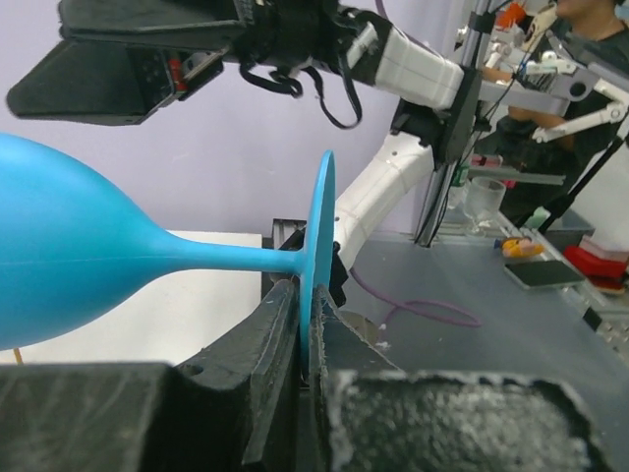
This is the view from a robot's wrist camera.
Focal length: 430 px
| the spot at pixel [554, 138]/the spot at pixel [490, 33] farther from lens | The spot at pixel [554, 138]. |
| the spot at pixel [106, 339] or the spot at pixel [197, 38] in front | The spot at pixel [197, 38]. |
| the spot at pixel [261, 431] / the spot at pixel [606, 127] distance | 151.6 cm. |
